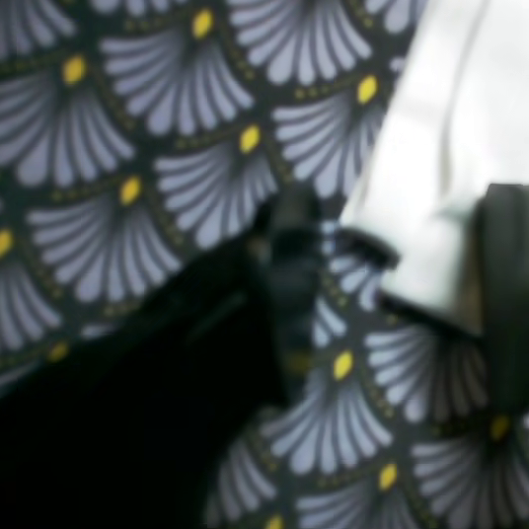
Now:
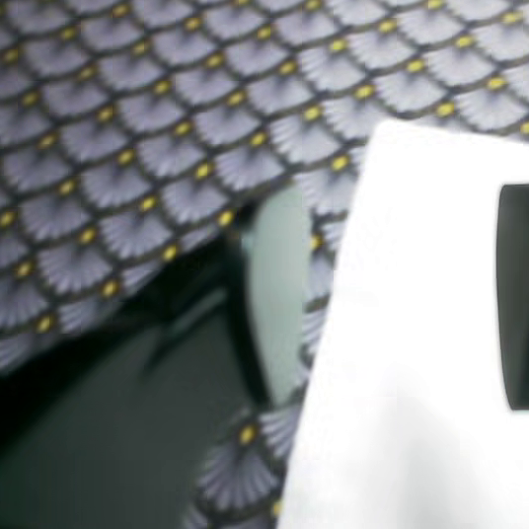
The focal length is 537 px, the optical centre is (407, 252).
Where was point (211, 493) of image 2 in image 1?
[143, 112]
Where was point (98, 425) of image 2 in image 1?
on the gripper
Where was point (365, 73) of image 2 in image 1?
out of view
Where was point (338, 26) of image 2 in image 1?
out of view
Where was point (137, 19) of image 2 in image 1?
out of view
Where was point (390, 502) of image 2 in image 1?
[439, 165]
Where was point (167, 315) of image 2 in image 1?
on the gripper
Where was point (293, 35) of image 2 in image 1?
out of view
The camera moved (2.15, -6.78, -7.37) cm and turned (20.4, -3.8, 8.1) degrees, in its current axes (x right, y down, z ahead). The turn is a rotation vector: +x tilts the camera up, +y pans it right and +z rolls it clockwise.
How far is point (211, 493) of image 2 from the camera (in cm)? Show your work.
In image 1: (143, 112)
Lens distortion: small
Corrected for the turn = (143, 112) rotated by (-20.4, 3.8, -8.1) degrees = (187, 341)
Parallax in y = 341 − 493 = -152 px
Pixels from centre = 341 − 252 = 89 px
Depth = (focal length × move down − pixels from centre × move ahead) ÷ parallax = (537 × (-6.78) − 89 × (-7.37)) ÷ (-152) = (-3640.86 − (-655.93)) ÷ (-152) = -2984.93 ÷ (-152) = 19.6 cm
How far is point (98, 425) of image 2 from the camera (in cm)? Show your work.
In image 1: it moves with the camera, so can't triangulate
Estimated depth ≈ 6.1 cm
